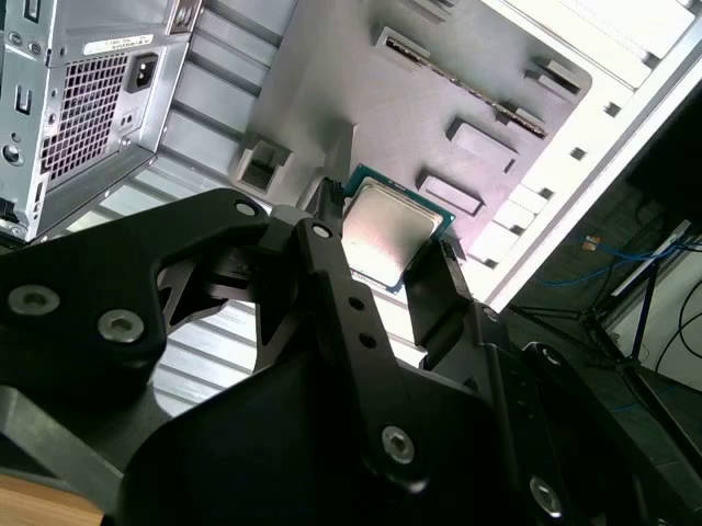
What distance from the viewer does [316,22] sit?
0.305 m

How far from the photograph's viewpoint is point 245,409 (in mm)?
66

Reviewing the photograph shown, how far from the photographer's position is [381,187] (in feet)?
0.505

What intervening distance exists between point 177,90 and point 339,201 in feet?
0.829

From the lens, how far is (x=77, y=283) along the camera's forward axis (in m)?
0.069

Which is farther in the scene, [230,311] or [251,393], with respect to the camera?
[230,311]

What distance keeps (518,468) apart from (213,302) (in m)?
0.079

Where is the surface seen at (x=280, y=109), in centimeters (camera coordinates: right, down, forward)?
(-5.4, -11.8, 33.5)

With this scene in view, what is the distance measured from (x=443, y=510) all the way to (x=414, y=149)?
0.312 metres

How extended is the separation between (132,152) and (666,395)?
1.866 meters

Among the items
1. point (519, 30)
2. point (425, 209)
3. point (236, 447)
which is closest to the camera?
point (236, 447)

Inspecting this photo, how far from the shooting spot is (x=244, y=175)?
32.9 centimetres

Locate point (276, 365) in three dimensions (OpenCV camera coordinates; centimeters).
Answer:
(-1.3, 1.9, 7.8)

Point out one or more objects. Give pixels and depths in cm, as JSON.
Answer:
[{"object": "cpu", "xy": [394, 230], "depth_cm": 15.8}]

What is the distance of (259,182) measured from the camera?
334 mm

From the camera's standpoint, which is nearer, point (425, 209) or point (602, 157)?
point (425, 209)

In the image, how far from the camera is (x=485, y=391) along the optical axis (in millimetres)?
93

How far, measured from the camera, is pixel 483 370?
0.320 ft
